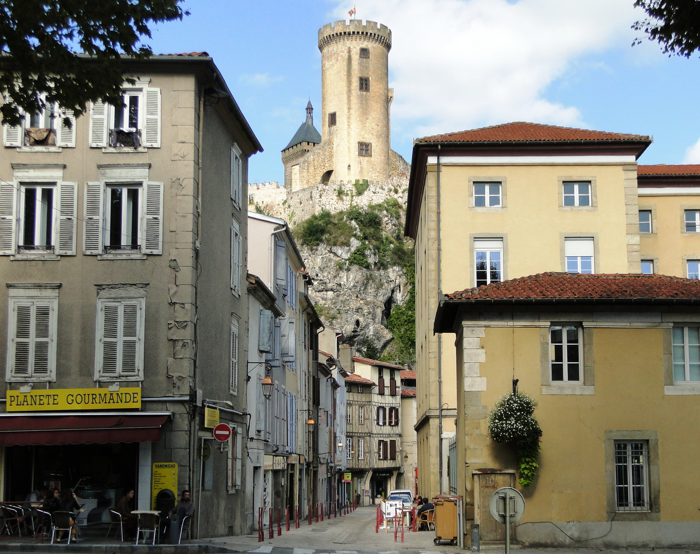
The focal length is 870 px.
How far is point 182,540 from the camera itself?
17.3m

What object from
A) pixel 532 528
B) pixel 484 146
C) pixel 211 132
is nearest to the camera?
pixel 532 528

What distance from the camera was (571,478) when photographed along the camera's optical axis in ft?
56.6

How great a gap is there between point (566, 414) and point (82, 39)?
38.3ft

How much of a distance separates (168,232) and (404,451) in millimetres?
54459

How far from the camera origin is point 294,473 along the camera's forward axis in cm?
3466

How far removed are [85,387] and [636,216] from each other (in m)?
19.7

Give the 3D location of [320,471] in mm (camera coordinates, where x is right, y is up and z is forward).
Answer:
(-1591, -10413, 46438)

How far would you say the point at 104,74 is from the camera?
1156 cm

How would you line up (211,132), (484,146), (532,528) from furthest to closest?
(484,146) → (211,132) → (532,528)

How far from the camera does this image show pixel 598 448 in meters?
17.4

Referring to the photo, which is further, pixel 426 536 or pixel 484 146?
pixel 484 146

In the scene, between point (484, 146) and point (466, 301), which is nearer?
point (466, 301)

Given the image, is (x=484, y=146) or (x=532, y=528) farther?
(x=484, y=146)

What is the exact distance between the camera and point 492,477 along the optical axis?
17.1 metres

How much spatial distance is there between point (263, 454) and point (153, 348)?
9487 millimetres

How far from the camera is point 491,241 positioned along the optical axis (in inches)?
1172

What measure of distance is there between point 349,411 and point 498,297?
47.5 meters

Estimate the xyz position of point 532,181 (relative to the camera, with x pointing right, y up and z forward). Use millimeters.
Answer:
(6306, 3295, 30062)

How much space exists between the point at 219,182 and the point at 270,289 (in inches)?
285

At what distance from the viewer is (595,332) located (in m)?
17.8

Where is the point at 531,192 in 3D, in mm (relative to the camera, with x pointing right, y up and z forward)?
(6265, 2911, 29953)

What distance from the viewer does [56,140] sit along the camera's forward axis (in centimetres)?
1945
